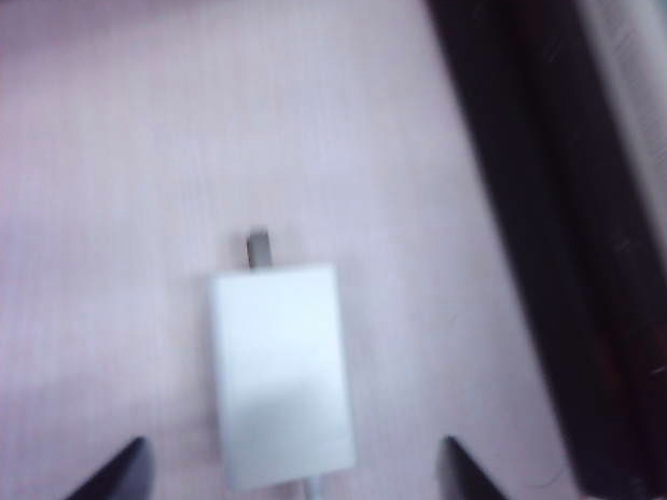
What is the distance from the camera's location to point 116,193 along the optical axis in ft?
0.601

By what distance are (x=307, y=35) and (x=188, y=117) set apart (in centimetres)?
6.6

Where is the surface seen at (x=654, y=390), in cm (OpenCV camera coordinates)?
(12.1, 5.3, 18.4)

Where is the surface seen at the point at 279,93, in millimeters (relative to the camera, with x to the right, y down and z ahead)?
(-23, -66, 208)

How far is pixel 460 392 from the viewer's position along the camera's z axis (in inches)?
8.20

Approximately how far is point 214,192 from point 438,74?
4.74 inches

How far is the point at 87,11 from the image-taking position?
0.192m

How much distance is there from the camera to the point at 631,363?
0.620ft

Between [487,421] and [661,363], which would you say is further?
[487,421]

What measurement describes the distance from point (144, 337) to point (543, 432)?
0.565 ft

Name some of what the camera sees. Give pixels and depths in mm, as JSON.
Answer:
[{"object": "charger", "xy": [280, 371], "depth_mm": 157}]

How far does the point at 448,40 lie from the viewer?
0.225 metres

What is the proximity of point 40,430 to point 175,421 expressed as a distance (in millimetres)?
42

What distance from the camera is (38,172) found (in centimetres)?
17.7

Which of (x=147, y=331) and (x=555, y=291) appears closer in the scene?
(x=147, y=331)

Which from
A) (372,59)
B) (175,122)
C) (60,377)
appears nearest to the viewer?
(60,377)

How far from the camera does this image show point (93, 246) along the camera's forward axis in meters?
0.178

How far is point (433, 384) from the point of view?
0.205 meters
